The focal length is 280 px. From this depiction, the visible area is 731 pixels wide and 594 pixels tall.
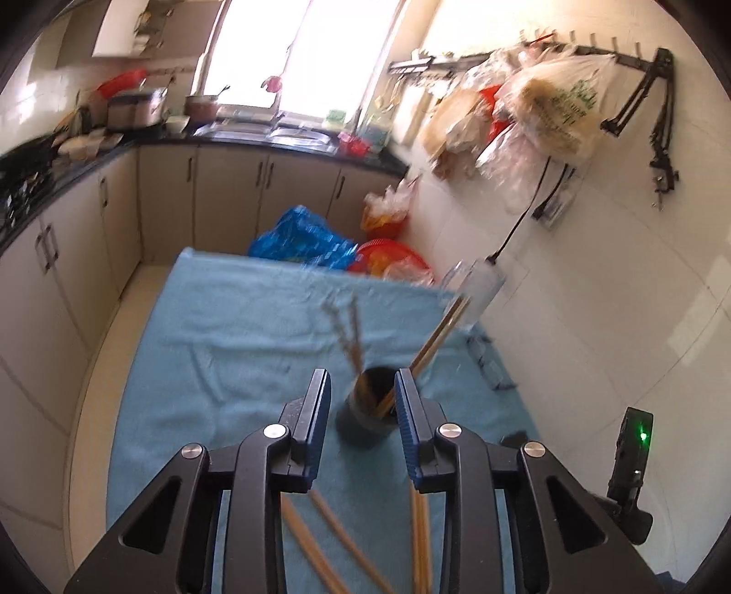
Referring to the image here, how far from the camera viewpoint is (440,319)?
62.0cm

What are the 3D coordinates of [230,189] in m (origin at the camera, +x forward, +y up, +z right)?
(1.215, 0.579, -0.672)

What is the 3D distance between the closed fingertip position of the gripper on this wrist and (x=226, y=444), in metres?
0.261

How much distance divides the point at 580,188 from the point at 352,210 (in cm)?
115.8

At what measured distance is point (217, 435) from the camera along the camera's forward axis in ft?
0.934

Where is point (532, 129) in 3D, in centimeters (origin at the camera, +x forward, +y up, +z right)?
(46.1, 39.9, 38.6)

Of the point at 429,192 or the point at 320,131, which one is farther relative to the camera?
the point at 320,131

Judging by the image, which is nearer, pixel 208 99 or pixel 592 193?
pixel 592 193

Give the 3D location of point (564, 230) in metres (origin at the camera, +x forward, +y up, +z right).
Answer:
(0.553, 0.185, 0.503)

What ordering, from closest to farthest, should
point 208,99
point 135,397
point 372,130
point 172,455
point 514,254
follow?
1. point 172,455
2. point 135,397
3. point 514,254
4. point 208,99
5. point 372,130

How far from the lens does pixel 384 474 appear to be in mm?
321

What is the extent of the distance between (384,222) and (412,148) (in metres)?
0.487

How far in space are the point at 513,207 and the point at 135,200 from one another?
1.694 m

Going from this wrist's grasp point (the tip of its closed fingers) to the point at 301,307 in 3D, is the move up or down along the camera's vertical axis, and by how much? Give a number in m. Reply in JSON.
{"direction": "up", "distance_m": 0.030}

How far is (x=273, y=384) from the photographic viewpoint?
14.61 inches

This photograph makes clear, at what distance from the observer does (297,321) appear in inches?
18.69

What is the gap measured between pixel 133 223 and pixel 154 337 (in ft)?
4.218

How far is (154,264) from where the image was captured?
1350 millimetres

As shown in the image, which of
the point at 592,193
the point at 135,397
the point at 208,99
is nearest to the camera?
the point at 135,397

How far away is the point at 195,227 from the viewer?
1296 millimetres

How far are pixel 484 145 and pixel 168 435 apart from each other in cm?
107.2

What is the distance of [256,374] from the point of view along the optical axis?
1.220ft

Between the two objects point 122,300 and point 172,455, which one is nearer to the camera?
point 172,455

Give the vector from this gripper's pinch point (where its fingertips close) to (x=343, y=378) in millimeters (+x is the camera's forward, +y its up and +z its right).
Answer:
(290, -78, -31)

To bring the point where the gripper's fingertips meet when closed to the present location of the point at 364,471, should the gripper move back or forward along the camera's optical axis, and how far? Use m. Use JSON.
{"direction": "forward", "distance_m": 0.188}

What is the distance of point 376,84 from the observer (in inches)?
54.69

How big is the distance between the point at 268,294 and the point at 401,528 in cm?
44.0
